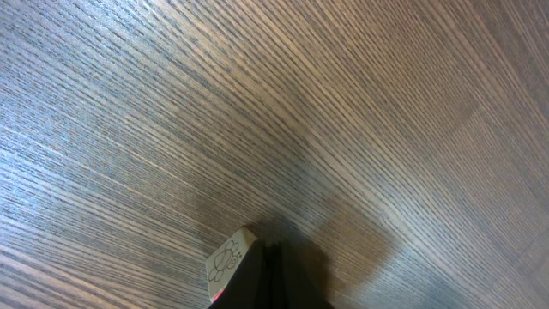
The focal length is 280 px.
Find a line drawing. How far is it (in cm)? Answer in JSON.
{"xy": [228, 263], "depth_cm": 14.1}
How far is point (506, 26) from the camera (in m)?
0.169
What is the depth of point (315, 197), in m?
0.165
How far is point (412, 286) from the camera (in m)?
0.217
